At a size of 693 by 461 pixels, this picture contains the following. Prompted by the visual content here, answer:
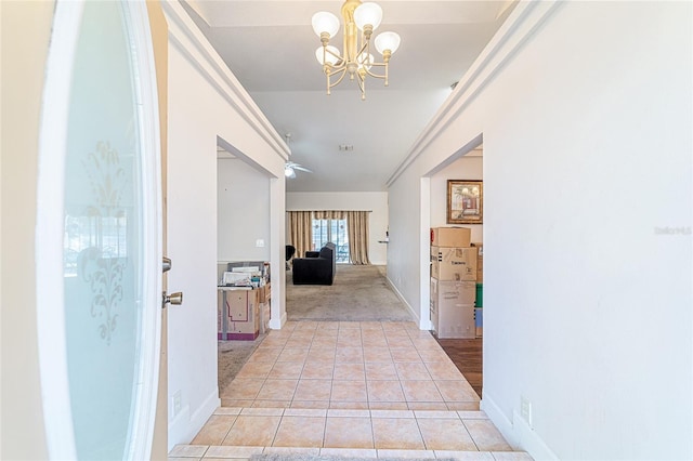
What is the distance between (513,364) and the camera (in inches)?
66.7

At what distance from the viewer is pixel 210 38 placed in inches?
109

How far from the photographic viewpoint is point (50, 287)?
56 cm

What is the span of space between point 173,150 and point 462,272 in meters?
3.18

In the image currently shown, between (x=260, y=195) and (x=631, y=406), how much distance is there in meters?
3.76

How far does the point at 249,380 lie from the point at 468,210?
3.29 meters

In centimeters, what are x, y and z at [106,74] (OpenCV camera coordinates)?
(-58, -38, 74)

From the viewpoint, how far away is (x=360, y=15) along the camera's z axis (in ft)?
6.19

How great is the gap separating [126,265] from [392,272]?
583cm

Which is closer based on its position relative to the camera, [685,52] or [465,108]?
[685,52]

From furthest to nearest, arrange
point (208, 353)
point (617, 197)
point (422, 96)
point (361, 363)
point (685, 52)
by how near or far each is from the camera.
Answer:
1. point (422, 96)
2. point (361, 363)
3. point (208, 353)
4. point (617, 197)
5. point (685, 52)

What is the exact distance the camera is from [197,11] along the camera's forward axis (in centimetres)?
239

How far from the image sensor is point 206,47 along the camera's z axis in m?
1.81

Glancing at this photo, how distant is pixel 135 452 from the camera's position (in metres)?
0.82

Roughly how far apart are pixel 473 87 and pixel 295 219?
8697 millimetres

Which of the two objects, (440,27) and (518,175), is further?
(440,27)

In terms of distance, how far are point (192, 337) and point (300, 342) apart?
5.87 ft

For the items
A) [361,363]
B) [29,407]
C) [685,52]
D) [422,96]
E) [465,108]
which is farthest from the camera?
[422,96]

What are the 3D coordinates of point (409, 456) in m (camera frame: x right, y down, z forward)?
(0.30, 1.08, 1.46)

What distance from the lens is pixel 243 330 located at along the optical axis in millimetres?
3453

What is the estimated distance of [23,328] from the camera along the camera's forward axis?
51 centimetres

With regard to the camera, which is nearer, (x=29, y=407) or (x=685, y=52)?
(x=29, y=407)

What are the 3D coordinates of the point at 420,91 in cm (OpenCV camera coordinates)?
(106, -199, 435)
